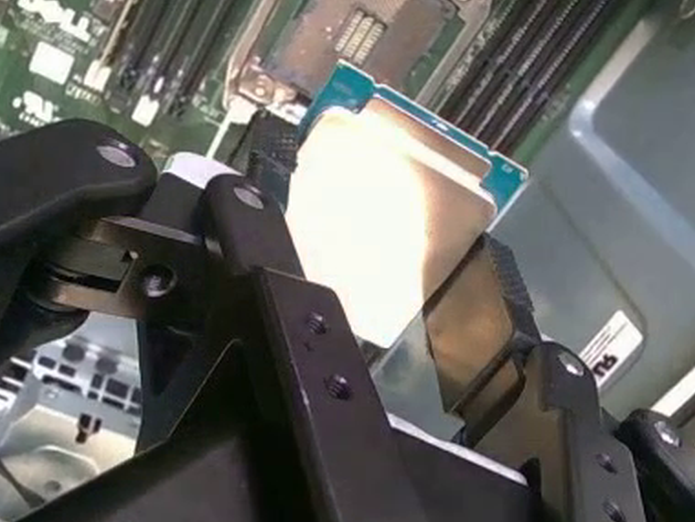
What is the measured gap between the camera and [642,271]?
0.225 meters

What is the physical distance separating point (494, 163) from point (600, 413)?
53 mm

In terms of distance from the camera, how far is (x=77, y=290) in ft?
0.328

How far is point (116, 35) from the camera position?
258mm

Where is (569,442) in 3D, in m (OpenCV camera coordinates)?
(0.030, 0.024, 0.097)

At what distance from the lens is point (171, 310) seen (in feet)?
0.353

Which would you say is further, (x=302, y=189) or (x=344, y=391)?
(x=302, y=189)

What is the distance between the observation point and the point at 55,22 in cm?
26.3

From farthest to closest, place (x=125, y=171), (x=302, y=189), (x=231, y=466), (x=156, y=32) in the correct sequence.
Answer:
(x=156, y=32) → (x=302, y=189) → (x=125, y=171) → (x=231, y=466)

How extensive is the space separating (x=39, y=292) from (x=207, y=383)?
0.089ft

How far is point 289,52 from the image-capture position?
272 mm

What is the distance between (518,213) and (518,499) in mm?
221

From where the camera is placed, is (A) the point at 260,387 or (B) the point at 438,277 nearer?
(A) the point at 260,387

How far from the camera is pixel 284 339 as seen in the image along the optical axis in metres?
0.082

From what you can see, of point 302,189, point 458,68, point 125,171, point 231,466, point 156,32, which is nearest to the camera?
point 231,466

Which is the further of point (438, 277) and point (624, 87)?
point (624, 87)

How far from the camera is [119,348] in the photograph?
1.184 feet

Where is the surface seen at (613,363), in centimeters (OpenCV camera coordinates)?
(8.1, 3.1, 22.0)

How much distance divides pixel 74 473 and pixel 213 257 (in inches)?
8.03

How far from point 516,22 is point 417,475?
22.8 centimetres

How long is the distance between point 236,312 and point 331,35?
0.201 meters

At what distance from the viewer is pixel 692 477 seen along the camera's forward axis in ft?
0.351

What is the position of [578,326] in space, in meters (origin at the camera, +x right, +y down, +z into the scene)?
(0.077, 0.022, 0.239)
